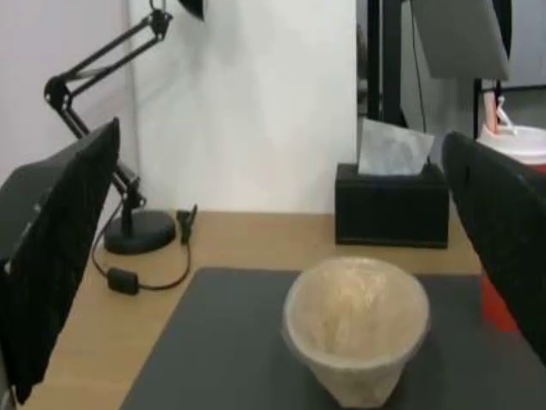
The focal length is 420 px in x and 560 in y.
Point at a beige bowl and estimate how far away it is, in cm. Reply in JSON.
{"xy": [355, 320], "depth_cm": 51.5}
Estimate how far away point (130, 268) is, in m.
0.762
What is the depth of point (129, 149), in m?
1.025
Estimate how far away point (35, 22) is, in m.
1.036
